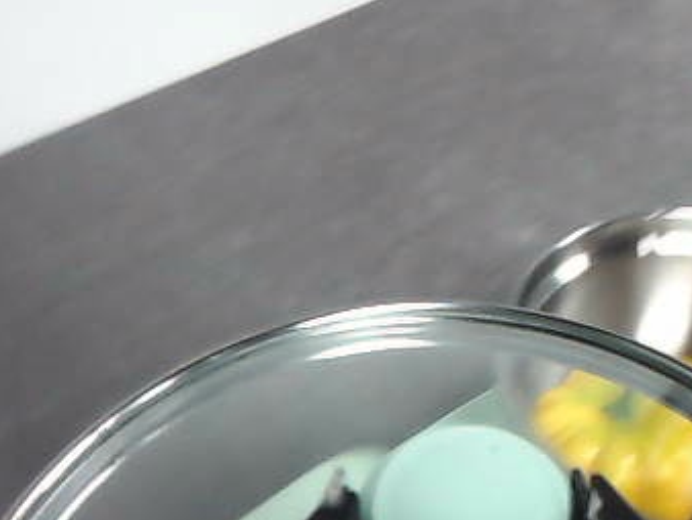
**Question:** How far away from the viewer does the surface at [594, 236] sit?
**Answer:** 36.8 cm

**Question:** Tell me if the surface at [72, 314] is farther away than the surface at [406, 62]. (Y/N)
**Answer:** N

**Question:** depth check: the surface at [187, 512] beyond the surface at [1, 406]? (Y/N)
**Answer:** N

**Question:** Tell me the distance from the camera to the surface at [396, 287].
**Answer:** 55.2 cm

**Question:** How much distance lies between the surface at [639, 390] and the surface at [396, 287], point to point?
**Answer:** 36.8 cm

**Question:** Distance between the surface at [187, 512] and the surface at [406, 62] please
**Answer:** 58.1 cm

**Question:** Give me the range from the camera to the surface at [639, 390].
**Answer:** 18.5 cm

